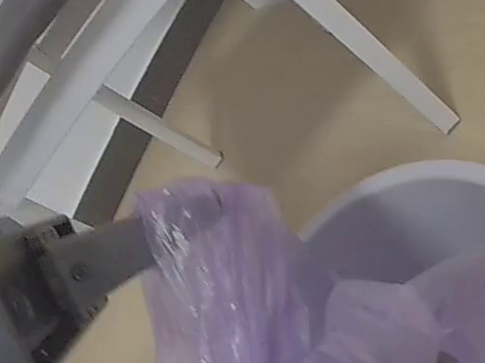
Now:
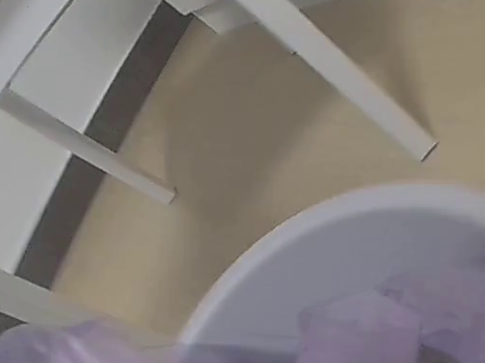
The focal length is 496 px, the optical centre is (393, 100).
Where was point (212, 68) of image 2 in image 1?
[250, 41]
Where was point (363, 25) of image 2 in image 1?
[394, 11]
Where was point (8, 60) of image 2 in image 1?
[104, 64]
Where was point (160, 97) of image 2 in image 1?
[200, 67]
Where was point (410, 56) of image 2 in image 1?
[437, 40]
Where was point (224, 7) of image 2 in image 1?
out of view
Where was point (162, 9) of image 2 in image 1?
out of view
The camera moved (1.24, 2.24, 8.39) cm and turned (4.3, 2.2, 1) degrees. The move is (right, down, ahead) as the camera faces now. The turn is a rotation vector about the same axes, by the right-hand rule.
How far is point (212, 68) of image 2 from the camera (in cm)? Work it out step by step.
In image 1: (250, 41)
Lens distortion: too large to triangulate
Estimated depth ≈ 96.6 cm
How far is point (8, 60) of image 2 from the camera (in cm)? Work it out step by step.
In image 1: (104, 64)
Lens distortion: too large to triangulate
Estimated depth ≈ 28.2 cm
